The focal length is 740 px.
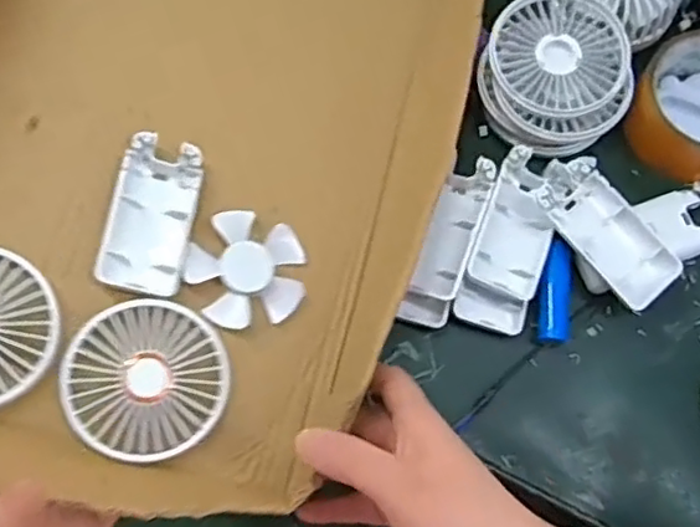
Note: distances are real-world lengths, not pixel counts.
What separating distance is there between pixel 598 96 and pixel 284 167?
0.206 m

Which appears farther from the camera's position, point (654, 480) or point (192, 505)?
point (654, 480)

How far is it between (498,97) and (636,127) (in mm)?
93

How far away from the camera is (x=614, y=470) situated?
0.436m

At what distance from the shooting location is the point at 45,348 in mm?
395

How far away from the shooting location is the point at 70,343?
15.77 inches

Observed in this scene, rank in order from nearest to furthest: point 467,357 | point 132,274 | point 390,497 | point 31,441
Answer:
point 390,497 < point 31,441 < point 132,274 < point 467,357

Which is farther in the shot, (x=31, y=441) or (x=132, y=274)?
(x=132, y=274)

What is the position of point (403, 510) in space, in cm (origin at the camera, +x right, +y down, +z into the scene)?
(2.5, 11.4, 34.1)

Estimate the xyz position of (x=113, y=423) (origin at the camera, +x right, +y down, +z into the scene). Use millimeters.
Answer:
(-126, 85, 394)

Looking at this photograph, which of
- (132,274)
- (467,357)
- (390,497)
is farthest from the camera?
(467,357)

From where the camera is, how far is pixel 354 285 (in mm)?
458

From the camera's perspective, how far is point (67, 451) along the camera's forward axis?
383 mm

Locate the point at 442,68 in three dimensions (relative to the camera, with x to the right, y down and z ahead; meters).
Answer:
(0.061, -0.129, 0.489)

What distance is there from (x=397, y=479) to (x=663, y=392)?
0.674 feet

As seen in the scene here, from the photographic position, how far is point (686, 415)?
0.452 m

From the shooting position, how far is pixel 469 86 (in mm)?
481

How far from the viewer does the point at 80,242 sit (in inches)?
16.90

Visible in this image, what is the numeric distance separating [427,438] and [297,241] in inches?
5.90

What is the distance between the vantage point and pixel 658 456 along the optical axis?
0.442 meters

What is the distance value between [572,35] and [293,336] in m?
0.271

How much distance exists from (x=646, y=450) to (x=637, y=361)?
54mm
